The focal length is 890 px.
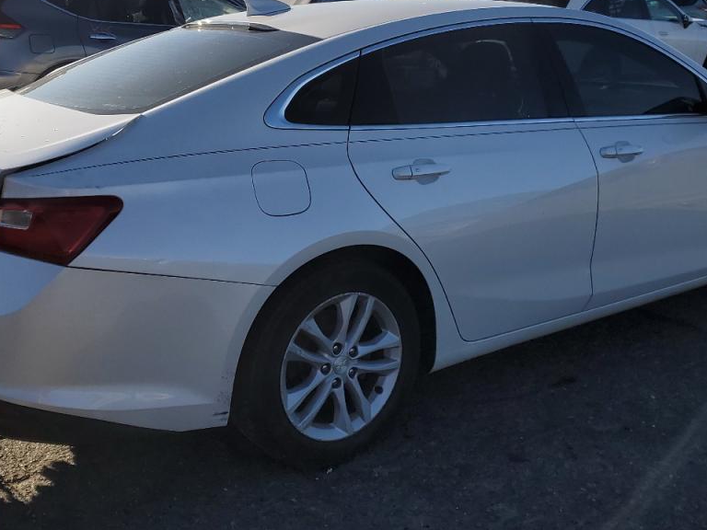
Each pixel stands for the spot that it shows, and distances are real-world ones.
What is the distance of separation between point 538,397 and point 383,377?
87cm

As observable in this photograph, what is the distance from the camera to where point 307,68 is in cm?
312

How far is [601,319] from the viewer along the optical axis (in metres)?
4.74

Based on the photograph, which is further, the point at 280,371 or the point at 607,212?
the point at 607,212

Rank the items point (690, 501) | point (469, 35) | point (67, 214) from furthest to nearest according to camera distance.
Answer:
point (469, 35)
point (690, 501)
point (67, 214)

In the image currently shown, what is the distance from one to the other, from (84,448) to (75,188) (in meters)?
1.19

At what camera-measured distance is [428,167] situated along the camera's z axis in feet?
10.7

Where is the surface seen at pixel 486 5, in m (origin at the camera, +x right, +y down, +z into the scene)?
(0.58, -1.13, 3.82)

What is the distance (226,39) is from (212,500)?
1.77m

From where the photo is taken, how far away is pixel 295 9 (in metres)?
3.83

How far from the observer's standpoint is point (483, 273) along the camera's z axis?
3.44 meters

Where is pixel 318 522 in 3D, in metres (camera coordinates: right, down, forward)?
(-0.11, 0.83, 2.91)

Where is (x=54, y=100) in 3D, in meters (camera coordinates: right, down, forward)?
(-1.14, -0.63, 3.35)

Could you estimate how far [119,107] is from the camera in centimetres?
304

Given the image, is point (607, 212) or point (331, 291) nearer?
point (331, 291)

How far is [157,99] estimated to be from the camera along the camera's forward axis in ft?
9.93

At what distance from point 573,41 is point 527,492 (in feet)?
6.54

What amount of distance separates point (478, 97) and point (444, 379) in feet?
4.18

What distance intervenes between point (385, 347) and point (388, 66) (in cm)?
105

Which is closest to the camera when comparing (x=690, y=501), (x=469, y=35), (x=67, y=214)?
(x=67, y=214)

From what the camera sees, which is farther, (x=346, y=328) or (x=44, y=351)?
(x=346, y=328)

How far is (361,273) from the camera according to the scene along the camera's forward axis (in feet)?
10.0

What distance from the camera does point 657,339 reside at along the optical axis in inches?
176
